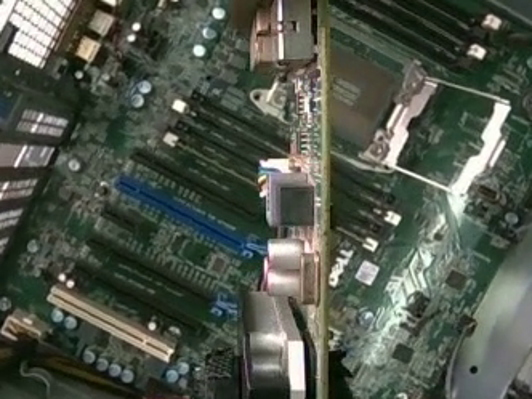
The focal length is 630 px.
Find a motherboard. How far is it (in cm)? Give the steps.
Pixel: (141, 247)
Edges: (50, 70), (488, 287)
Apparent span = sqrt((488 - 50)^2 + (287 - 70)^2) = 489 px
Physical span ≈ 30.7 cm
Depth = focal length * physical span / apparent span = 630 * 30.7 / 489 = 39.6 cm
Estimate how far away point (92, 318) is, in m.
0.391
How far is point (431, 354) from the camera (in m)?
0.409
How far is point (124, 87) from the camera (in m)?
0.399
